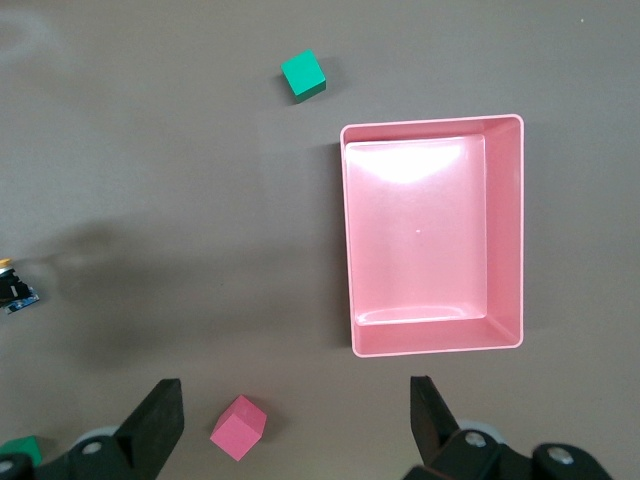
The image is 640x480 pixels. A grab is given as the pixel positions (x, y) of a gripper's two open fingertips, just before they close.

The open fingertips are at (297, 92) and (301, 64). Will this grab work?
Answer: No

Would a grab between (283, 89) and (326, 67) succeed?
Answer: Yes

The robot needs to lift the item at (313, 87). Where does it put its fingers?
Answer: [[284, 89], [325, 67]]

